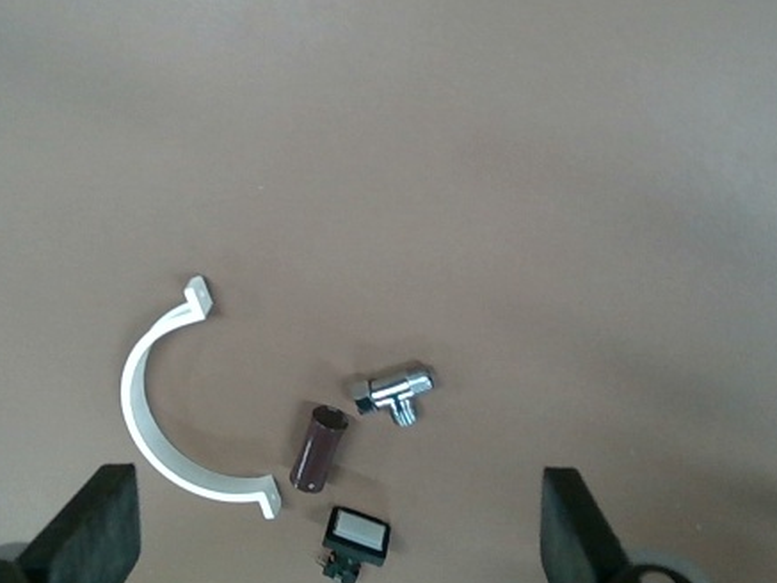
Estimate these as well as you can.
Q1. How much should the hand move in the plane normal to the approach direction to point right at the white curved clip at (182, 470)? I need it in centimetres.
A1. left by 15.0; down by 14.9

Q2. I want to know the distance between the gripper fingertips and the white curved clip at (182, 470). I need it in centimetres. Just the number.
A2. 42.7

